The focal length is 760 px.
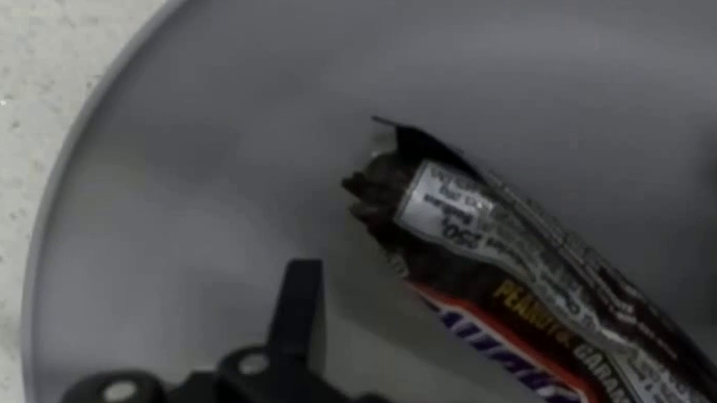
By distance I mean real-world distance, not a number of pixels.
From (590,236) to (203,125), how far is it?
94mm

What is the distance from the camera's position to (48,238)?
19.7cm

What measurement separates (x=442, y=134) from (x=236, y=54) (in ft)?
0.16

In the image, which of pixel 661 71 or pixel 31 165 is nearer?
pixel 661 71

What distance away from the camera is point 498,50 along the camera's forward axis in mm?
162

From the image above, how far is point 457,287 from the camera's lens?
157mm

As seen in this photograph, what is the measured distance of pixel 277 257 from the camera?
189 mm

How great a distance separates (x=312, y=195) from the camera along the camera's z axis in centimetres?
18.2

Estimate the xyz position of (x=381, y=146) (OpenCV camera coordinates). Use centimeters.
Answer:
(0.5, -1.3, 17.4)

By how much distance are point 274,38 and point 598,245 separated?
8.6 cm

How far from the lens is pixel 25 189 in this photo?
0.689 ft

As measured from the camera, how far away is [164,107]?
0.18m

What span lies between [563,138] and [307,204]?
62 mm

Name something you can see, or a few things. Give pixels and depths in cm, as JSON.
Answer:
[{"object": "grey plate", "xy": [181, 144], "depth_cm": 18.5}]

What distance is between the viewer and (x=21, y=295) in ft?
0.72

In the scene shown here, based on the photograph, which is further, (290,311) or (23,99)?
(23,99)

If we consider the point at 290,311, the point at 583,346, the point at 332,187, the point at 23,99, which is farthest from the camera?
the point at 23,99

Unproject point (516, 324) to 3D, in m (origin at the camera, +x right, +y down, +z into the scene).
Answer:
(0.034, 0.026, 0.161)
